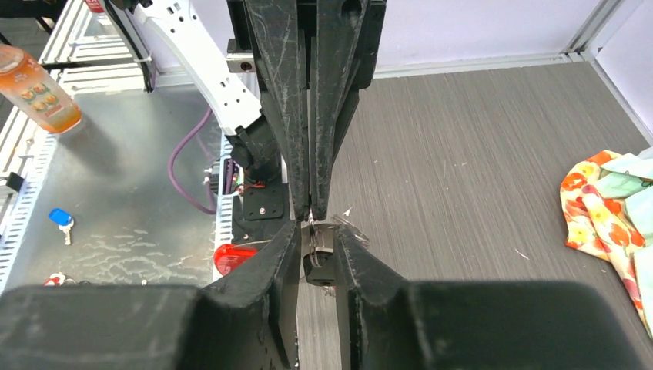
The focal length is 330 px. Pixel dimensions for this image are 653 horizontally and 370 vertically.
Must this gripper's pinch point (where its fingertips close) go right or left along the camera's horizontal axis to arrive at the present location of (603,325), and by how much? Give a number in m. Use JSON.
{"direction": "right", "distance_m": 0.031}

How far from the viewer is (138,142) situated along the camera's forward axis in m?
0.666

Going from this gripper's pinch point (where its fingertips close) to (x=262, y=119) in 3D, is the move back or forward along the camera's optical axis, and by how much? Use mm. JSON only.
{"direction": "forward", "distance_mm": 348}

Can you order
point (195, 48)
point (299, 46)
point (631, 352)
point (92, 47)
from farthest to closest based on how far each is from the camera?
point (92, 47), point (195, 48), point (299, 46), point (631, 352)

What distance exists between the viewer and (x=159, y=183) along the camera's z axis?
2.030 feet

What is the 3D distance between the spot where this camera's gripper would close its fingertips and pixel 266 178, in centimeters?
45.4

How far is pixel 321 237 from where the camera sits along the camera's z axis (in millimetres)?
142

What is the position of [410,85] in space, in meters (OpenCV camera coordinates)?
(0.194, -0.226, 0.728)

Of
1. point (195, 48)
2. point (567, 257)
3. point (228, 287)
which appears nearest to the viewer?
point (228, 287)

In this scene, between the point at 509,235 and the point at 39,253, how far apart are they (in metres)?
0.790

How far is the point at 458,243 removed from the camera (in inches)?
21.70

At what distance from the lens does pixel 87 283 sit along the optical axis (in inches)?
20.77

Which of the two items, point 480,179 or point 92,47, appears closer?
point 480,179

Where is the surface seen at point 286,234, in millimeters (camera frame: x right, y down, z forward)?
(-13, 17, 125)

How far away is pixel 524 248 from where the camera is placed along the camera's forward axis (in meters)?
0.544

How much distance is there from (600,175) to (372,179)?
0.373 meters

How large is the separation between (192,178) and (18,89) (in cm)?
32.5

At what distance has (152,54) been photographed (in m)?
0.719

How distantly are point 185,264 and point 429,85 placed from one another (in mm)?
607

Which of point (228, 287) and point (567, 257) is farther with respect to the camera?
point (567, 257)

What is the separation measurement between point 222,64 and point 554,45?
819 mm

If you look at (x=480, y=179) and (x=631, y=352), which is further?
(x=480, y=179)

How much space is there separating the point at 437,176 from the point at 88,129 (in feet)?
2.321

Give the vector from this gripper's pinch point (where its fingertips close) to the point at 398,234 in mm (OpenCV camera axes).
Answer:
(131, 58, 411)

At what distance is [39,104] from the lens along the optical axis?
60.7cm

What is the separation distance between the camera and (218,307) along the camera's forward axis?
0.044 meters

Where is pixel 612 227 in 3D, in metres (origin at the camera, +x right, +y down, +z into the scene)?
(0.454, 0.060, 0.516)
